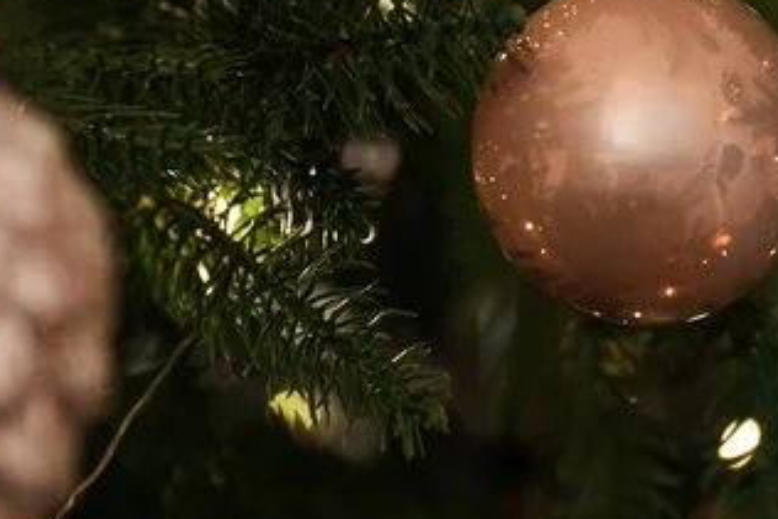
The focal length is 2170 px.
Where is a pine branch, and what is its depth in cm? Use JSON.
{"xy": [291, 303], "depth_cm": 36.4}
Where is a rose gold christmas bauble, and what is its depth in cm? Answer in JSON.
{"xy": [646, 138], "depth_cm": 37.4}
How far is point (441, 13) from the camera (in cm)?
37.0
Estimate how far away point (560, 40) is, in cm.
38.6
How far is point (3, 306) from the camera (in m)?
0.295
